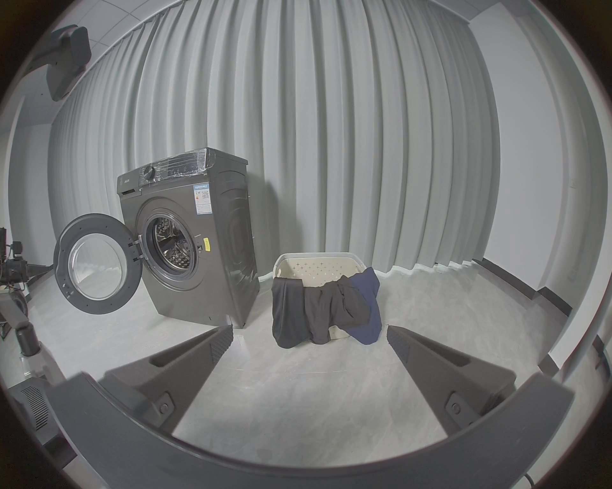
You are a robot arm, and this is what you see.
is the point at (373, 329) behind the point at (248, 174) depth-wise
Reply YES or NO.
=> NO
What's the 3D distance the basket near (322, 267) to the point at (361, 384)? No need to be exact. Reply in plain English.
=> It's about 555 millimeters.
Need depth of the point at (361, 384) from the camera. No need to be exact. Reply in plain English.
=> About 496 millimeters.
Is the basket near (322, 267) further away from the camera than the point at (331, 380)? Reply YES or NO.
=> YES
